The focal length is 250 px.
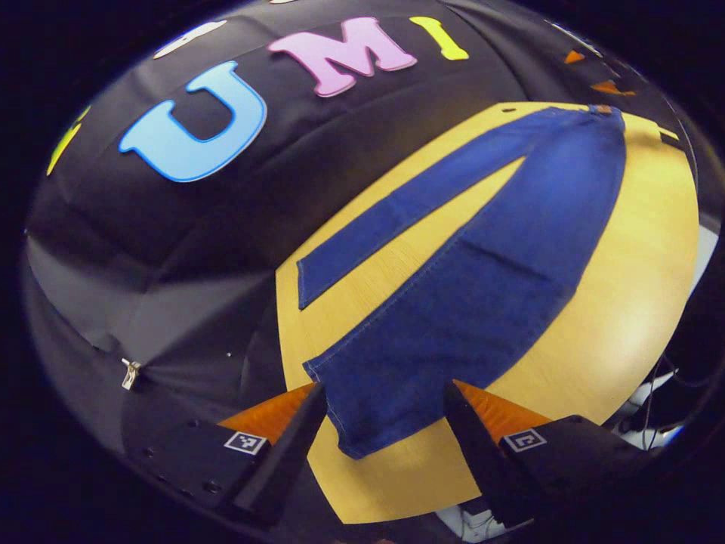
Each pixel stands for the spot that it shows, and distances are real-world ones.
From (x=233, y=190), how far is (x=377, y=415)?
1.819 feet

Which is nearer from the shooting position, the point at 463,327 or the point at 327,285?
the point at 463,327

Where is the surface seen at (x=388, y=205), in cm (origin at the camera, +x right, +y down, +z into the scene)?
(5.6, -17.0, 51.8)

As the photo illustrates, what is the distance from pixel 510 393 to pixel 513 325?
7.6 cm

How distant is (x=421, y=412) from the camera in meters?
0.194

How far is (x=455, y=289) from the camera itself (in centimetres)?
27.3

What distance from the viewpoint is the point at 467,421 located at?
0.285ft

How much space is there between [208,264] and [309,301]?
31.0 cm

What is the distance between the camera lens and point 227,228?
1.674 feet

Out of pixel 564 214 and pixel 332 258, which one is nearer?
pixel 564 214

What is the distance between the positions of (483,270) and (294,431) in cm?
26.4

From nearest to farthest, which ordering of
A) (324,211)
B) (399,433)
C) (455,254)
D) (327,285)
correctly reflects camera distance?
(399,433), (455,254), (327,285), (324,211)

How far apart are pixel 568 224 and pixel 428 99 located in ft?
2.118

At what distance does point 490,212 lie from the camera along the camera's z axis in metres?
0.309

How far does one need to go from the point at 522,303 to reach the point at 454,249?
5.39 inches

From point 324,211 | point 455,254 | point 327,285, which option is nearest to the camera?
point 455,254

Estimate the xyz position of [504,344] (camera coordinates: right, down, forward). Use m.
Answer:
(0.132, 0.077, 0.190)

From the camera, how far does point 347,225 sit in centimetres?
57.1

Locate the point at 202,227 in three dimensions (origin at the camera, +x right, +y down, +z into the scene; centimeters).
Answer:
(-38.0, -11.8, 47.1)

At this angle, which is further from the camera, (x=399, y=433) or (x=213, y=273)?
(x=213, y=273)

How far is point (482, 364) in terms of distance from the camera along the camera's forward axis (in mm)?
192

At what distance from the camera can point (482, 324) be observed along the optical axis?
0.220 meters

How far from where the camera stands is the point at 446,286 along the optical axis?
0.928ft
